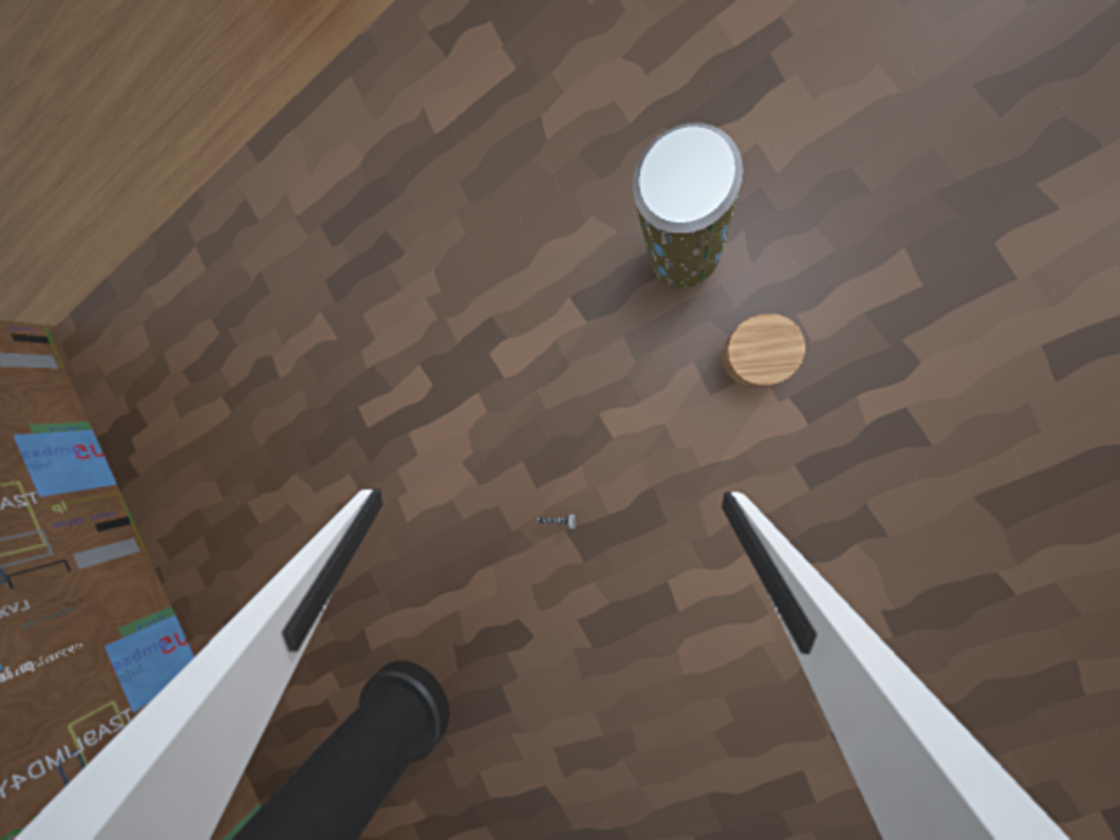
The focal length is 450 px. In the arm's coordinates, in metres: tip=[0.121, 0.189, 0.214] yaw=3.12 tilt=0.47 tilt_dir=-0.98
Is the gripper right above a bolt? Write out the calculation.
Bolt: pixel (560, 520)
Going straight down, the gripper lands at: (646, 420)
Gap right in the image ≈ -0.069 m
Gap up in the image ≈ -0.088 m
Image right, in the arm's axes = (cos(yaw), sin(yaw)) = (cos(3.12), sin(3.12)) = (-1.000, 0.022)
Image up, in the arm's axes = (-sin(yaw), cos(yaw)) = (-0.022, -1.000)
Move = gap right * image right + gap up * image up = -0.069 * (-1.000, 0.022) + (-0.088) * (-0.022, -1.000) = (0.071, 0.086) m
Goal = tip + move = (0.121, 0.189) + (0.071, 0.086) = (0.192, 0.275) m
Distance to move = sqrt(0.071^2 + 0.086^2) = 0.112 m
Lined up (within 0.02 m)? 0.112 >= 0.02, so no
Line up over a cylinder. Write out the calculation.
Cylinder: pixel (763, 350)
Going straight down, the gripper lands at: (646, 420)
Gap right in the image ≈ 0.078 m
Gap up in the image ≈ 0.052 m
Image right, in the arm's axes = (cos(yaw), sin(yaw)) = (cos(3.12), sin(3.12)) = (-1.000, 0.022)
Image up, in the arm's axes = (-sin(yaw), cos(yaw)) = (-0.022, -1.000)
Move = gap right * image right + gap up * image up = 0.078 * (-1.000, 0.022) + 0.052 * (-0.022, -1.000) = (-0.079, -0.050) m
Goal = tip + move = (0.121, 0.189) + (-0.079, -0.050) = (0.042, 0.139) m
Distance to move = sqrt((-0.079)^2 + (-0.050)^2) = 0.093 m
Lined up before moving (within 0.02 m)? 0.093 >= 0.02, so no
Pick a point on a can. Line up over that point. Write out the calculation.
Can: pixel (686, 200)
Going straight down, the gripper lands at: (646, 420)
Gap right in the image ≈ 0.026 m
Gap up in the image ≈ 0.119 m
Image right, in the arm's axes = (cos(yaw), sin(yaw)) = (cos(3.12), sin(3.12)) = (-1.000, 0.022)
Image up, in the arm's axes = (-sin(yaw), cos(yaw)) = (-0.022, -1.000)
Move = gap right * image right + gap up * image up = 0.026 * (-1.000, 0.022) + 0.119 * (-0.022, -1.000) = (-0.029, -0.118) m
Goal = tip + move = (0.121, 0.189) + (-0.029, -0.118) = (0.092, 0.071) m
Distance to move = sqrt((-0.029)^2 + (-0.118)^2) = 0.122 m
Lined up before moving (within 0.02 m)? 0.122 >= 0.02, so no
